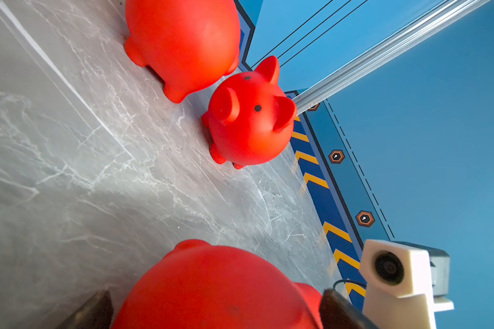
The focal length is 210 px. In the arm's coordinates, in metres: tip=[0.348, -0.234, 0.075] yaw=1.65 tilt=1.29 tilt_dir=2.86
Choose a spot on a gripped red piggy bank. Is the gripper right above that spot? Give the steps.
Gripped red piggy bank: at (185, 32)
Where the gripper would land: (217, 302)
Offset right in the image ~ -0.043 m
Offset up in the image ~ 0.190 m
Image right, in the arm's axes = (cos(yaw), sin(yaw)) = (cos(1.65), sin(1.65)) = (-0.079, 0.997)
Image up, in the arm's axes = (-sin(yaw), cos(yaw)) = (-0.997, -0.079)
Move = offset right * image right + offset up * image up = -0.043 * (-0.079, 0.997) + 0.190 * (-0.997, -0.079) = (-0.186, -0.058) m
New position = tip + move = (0.348, -0.234) + (-0.186, -0.058) = (0.162, -0.292) m
Length of the move = sqrt((-0.186)**2 + (-0.058)**2) = 0.195 m
Lined up (within 0.02 m)? 0.195 >= 0.02, so no
